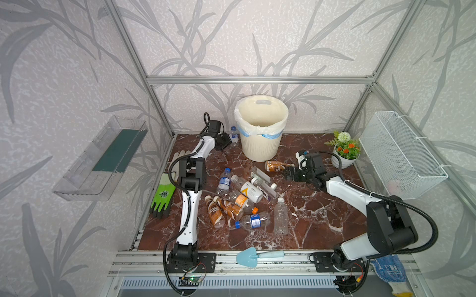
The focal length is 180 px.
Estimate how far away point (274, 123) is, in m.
0.860
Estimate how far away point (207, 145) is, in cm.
78.9
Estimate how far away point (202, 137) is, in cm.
83.5
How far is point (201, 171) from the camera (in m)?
0.680
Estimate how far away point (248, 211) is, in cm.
86.0
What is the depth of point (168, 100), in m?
1.085
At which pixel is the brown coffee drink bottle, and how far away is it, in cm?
(270, 166), 100.2 cm
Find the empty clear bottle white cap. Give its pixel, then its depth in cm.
(281, 207), 85.1 cm
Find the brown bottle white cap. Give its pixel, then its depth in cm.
(215, 212), 83.9 cm
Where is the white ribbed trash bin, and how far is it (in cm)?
(261, 125), 85.7 cm
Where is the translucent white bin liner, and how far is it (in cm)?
(256, 114), 105.2 cm
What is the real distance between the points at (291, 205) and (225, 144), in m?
0.483
